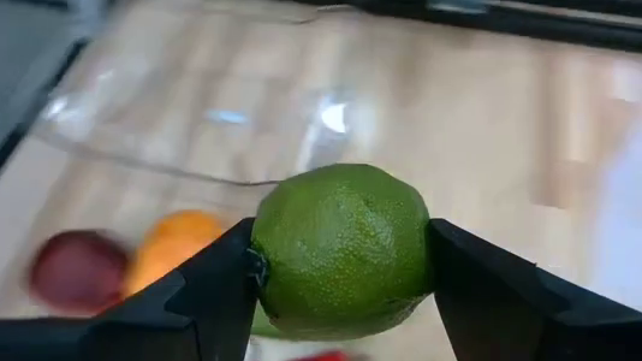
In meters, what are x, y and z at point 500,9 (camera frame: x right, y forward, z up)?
(0.200, 0.432, 0.191)

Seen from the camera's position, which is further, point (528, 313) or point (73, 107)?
point (73, 107)

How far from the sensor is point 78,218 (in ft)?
1.203

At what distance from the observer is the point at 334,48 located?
0.443 metres

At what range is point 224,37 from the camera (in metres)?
0.459

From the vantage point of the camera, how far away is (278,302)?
0.088 m

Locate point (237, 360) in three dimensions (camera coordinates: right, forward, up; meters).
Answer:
(-0.017, 0.081, -0.037)

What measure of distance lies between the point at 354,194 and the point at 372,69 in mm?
362

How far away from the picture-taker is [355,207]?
0.089 m

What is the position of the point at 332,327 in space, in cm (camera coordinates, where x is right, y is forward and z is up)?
(0.3, 8.9, -3.3)

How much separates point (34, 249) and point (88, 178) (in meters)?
0.079

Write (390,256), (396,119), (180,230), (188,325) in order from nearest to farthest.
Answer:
(188,325) < (390,256) < (180,230) < (396,119)

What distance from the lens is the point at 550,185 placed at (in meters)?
0.359

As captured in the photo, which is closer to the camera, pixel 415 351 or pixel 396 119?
pixel 415 351

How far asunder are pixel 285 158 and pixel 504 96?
234 mm

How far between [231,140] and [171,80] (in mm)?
112

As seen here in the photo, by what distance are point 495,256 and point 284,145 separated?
0.321 metres

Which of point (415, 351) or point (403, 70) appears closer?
point (415, 351)

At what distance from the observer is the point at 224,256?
3.15 inches

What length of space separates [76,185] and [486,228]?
391 millimetres

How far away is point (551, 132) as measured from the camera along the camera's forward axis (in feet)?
1.255

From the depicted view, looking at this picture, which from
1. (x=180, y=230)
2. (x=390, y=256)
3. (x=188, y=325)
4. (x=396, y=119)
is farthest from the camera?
(x=396, y=119)

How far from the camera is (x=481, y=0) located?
434mm
